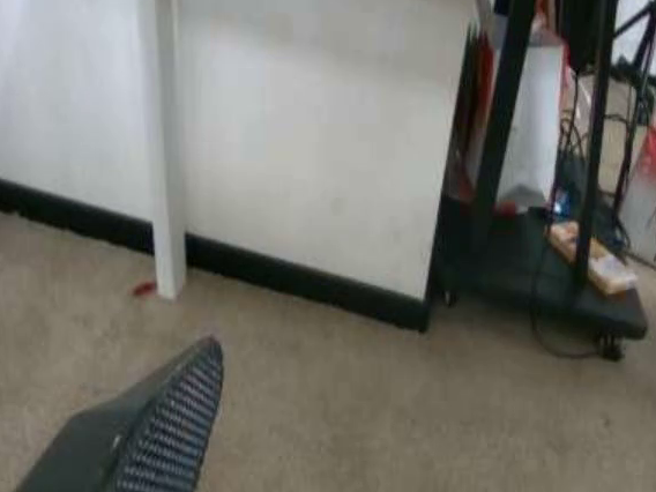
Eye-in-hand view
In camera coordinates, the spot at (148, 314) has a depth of 93.0 cm.
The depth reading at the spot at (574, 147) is 143.4 cm.
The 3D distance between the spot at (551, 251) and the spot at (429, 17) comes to 48.7 cm.
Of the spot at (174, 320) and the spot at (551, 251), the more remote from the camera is the spot at (551, 251).
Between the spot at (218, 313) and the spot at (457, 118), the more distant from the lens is the spot at (457, 118).
